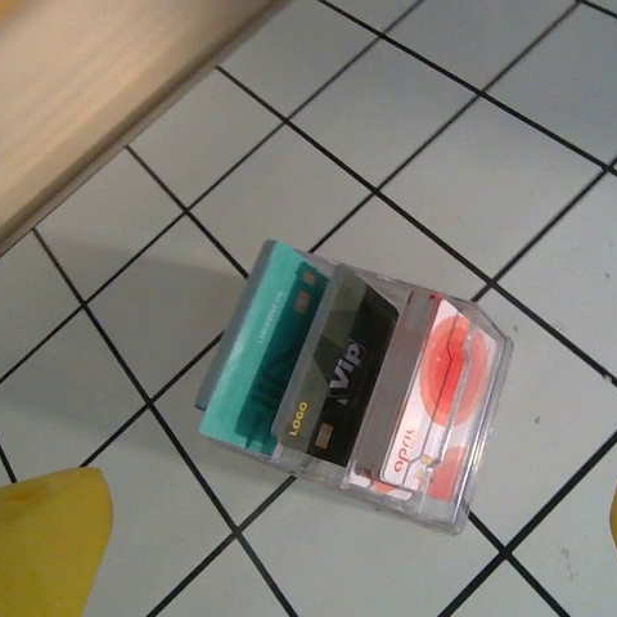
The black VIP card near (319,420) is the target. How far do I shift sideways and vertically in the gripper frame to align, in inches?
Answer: left by 0.7 inches, down by 3.1 inches
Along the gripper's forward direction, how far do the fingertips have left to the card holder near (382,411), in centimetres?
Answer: 11.2 centimetres
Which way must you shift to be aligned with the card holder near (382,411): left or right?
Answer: right
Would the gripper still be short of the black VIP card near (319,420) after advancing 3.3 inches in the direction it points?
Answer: yes
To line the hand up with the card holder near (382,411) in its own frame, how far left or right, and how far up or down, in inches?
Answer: right by 0.4 inches, down by 2.6 inches
